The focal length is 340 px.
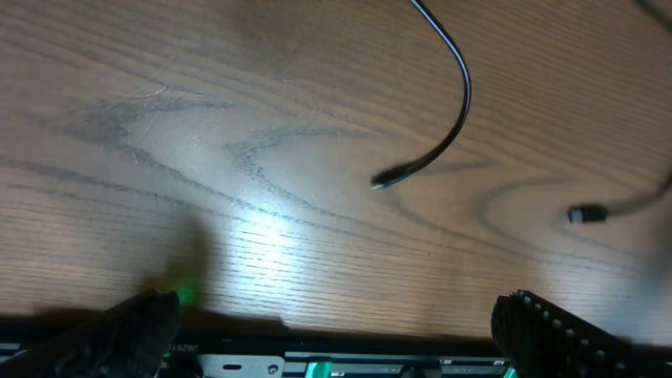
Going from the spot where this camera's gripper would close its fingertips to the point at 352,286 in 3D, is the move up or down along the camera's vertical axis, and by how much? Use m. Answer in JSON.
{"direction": "down", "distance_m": 0.056}

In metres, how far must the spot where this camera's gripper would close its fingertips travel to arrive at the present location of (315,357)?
0.254

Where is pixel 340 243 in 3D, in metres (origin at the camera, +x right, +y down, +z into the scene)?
(0.002, 0.046, 0.294)

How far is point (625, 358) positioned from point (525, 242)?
1.007ft

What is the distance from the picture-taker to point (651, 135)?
12.37 inches

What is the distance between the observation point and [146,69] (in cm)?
21.2

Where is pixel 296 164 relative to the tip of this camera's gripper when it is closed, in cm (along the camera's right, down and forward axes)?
(-3.1, -5.3, 16.2)

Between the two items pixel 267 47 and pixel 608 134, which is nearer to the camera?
pixel 267 47

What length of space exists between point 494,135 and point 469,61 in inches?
2.61

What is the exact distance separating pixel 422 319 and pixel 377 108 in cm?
22.7

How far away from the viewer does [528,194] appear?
1.028 feet

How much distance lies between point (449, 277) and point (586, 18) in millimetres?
244

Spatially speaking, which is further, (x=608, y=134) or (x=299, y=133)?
(x=608, y=134)

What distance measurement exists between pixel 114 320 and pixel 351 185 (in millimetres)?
211

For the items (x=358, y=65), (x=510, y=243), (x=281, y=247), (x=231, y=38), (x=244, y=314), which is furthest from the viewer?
(x=510, y=243)

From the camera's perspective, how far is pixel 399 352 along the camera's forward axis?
343 mm

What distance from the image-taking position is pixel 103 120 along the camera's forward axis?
0.719 ft

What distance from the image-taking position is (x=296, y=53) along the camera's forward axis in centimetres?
22.6

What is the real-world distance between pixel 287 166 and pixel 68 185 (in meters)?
0.149

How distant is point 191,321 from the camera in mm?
298

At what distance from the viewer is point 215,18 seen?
209mm

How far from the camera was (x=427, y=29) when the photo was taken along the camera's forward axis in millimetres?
237

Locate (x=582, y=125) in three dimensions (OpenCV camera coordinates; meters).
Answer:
(0.212, -0.056, 0.294)

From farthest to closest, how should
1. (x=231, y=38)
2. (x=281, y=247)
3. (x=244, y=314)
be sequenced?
(x=244, y=314), (x=281, y=247), (x=231, y=38)

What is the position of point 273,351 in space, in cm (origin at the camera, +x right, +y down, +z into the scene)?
(-5.8, 14.3, 30.2)

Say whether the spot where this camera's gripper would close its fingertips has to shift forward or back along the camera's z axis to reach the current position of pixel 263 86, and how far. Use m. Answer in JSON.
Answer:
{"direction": "forward", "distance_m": 0.135}
